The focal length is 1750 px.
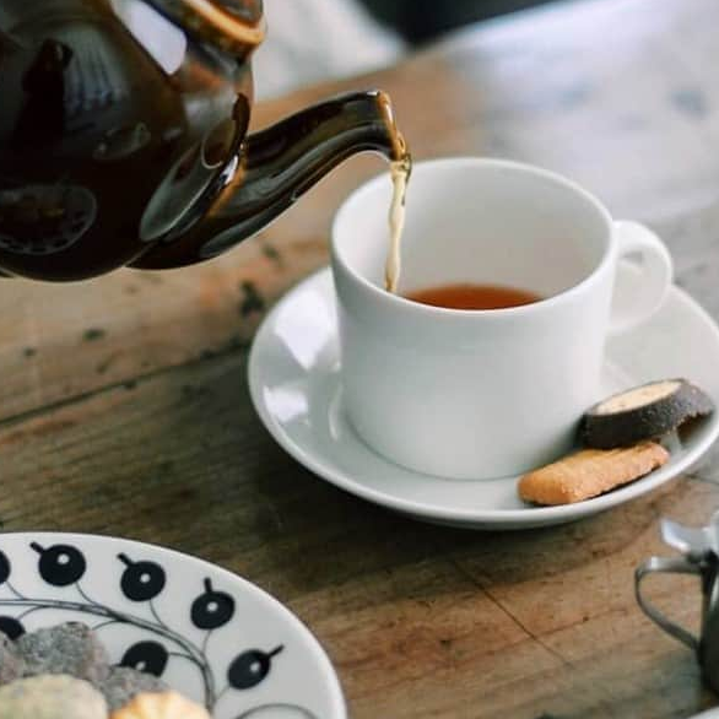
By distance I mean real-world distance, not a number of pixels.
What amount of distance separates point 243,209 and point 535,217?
0.66 ft

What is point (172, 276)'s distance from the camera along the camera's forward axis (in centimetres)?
102

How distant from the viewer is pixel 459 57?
1.21 meters

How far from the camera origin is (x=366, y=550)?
81 cm

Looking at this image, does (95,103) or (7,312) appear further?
(7,312)

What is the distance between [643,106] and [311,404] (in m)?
0.39

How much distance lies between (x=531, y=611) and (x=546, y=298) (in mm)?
171

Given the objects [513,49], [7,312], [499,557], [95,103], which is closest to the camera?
[95,103]

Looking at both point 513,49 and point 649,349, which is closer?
point 649,349

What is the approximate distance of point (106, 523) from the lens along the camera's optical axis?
0.83 meters

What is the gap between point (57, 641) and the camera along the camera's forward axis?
715mm

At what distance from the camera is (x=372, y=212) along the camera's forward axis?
89 cm

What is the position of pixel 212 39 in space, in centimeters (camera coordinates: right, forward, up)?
(-6, 68, 13)

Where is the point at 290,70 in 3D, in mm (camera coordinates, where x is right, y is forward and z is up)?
(-56, 1401, 233)

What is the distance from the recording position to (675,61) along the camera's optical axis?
120 cm

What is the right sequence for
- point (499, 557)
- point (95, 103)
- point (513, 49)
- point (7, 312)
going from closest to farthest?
point (95, 103) < point (499, 557) < point (7, 312) < point (513, 49)

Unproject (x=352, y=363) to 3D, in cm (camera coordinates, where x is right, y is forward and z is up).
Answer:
(0, 85, 0)

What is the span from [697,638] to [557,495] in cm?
10

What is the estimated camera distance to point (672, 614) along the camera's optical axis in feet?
2.52

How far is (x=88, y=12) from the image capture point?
655mm

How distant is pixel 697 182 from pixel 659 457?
319 millimetres

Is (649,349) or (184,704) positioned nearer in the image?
(184,704)

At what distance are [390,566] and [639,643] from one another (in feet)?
0.39
